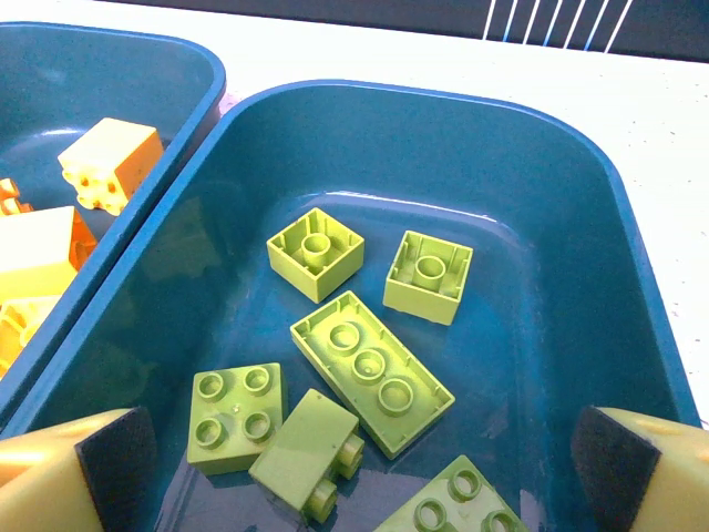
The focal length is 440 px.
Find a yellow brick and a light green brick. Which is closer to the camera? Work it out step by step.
Yellow brick: at (109, 161), depth ~ 21.1 cm
Light green brick: at (316, 254), depth ~ 18.9 cm
Comparison: 18.9 < 21.1
Answer: light green brick
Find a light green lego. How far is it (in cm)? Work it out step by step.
Position in the image: (382, 382)
Edge pixels: (318, 309), (423, 430)
Size in the image = sqrt((423 - 318)**2 + (430 - 309)**2) = 160 px
Physical size ~ 6.3 cm
Depth = focal length * physical size / size in the image = 440 * 6.3 / 160 = 17.3 cm
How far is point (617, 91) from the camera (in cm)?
34.4
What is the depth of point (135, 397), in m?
0.139
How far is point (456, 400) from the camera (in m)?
0.174
